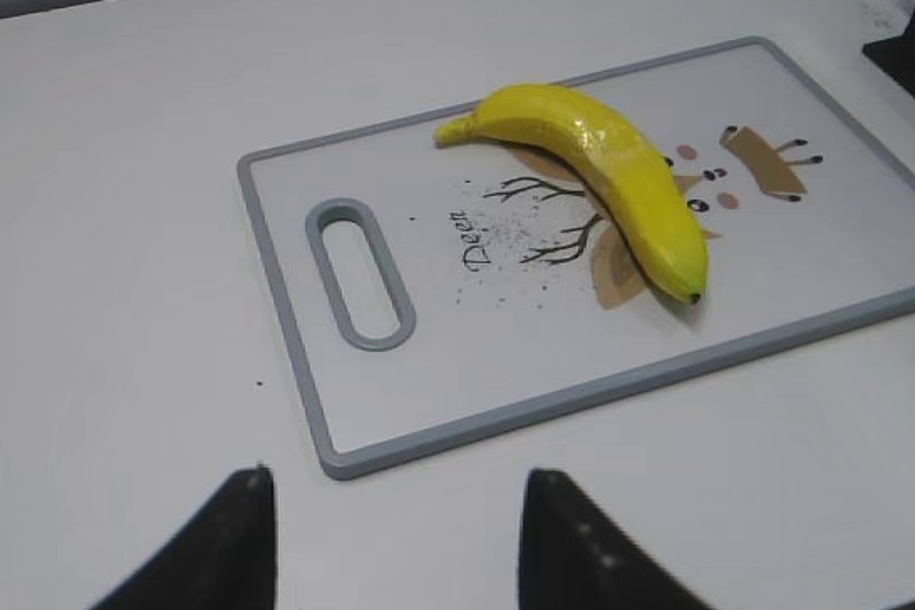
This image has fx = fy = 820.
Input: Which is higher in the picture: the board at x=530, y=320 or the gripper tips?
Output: the board at x=530, y=320
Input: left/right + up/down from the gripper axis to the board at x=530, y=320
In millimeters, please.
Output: 70 mm to the right; 76 mm down
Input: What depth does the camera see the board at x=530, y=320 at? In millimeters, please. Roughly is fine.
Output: 414 mm
